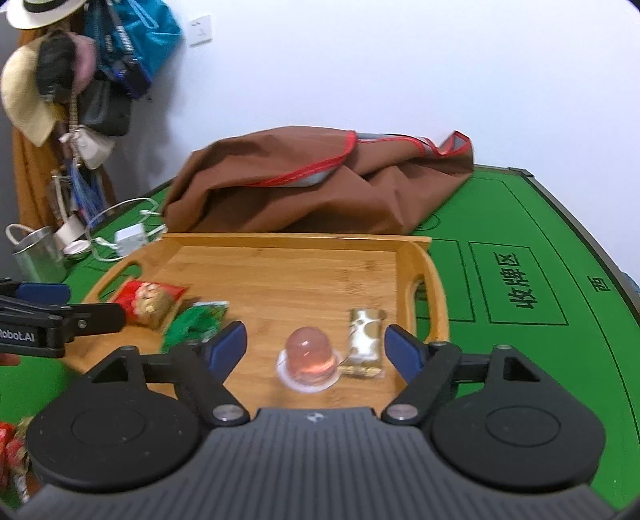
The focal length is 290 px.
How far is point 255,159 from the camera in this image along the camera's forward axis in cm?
39.5

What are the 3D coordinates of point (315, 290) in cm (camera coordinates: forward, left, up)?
(29.9, 0.0, -3.5)

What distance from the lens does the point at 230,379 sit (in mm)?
212

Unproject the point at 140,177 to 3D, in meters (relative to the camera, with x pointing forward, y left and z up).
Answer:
(1.023, 0.704, 0.312)

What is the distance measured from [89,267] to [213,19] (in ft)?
2.525

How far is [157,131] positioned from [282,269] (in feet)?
2.941

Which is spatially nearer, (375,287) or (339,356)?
(339,356)

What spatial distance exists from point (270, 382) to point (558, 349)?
26.0 centimetres

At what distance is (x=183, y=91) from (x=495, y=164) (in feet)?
3.141

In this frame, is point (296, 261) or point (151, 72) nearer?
point (296, 261)

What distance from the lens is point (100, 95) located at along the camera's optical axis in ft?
1.766

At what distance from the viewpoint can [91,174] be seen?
0.685 metres

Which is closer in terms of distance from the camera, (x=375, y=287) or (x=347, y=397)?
(x=347, y=397)

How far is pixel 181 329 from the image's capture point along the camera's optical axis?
23.0 cm

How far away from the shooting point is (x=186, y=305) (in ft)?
0.962

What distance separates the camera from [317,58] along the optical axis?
0.657 meters

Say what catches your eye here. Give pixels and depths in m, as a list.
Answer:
- red nut packet (150, 298): 0.252 m
- gold-and-white wrapped bar (364, 338): 0.217 m
- green packet (196, 322): 0.235 m
- bamboo tray (288, 272): 0.329 m
- pink jelly cup (308, 354): 0.196 m

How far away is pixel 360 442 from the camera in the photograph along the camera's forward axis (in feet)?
0.157
